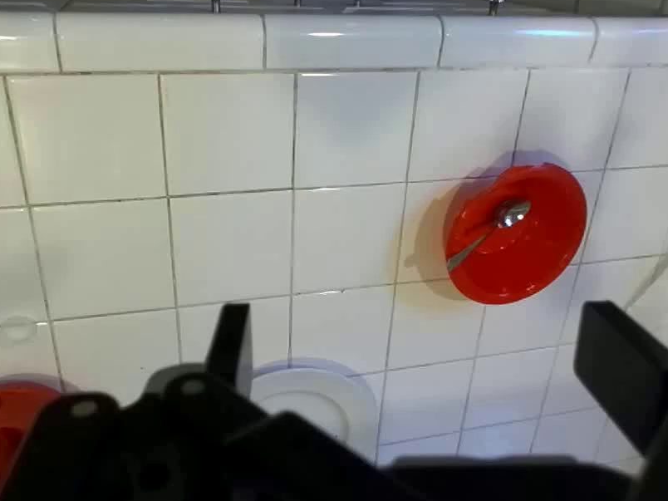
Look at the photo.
i need the depth for the surface at (484, 159)
Measure in centimetres.
Answer: about 59.2 centimeters
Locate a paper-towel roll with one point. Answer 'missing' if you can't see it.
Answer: missing
Find a metal spoon and give the pixel. Answer 'missing' if you can't see it.
Answer: (513, 213)
distance from camera to the surface at (2, 424)? Measure in centimetres.
Answer: about 48.7 centimeters
